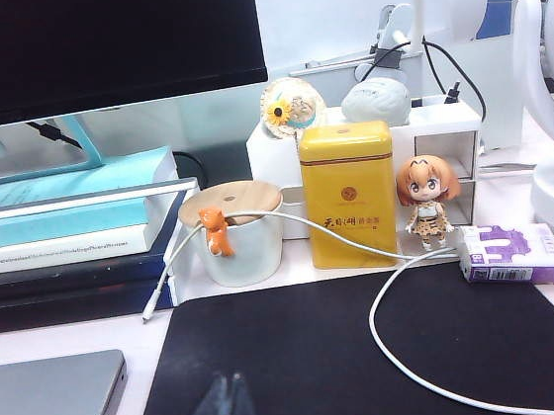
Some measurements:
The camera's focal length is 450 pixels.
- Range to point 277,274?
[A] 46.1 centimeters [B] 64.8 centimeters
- A
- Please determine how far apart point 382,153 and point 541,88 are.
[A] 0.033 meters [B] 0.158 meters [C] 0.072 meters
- B
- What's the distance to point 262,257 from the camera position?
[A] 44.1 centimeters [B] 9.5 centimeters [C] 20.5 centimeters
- A
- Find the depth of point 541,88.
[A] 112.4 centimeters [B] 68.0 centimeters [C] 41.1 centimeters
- C
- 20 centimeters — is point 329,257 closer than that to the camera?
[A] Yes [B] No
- B
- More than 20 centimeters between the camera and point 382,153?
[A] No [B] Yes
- B
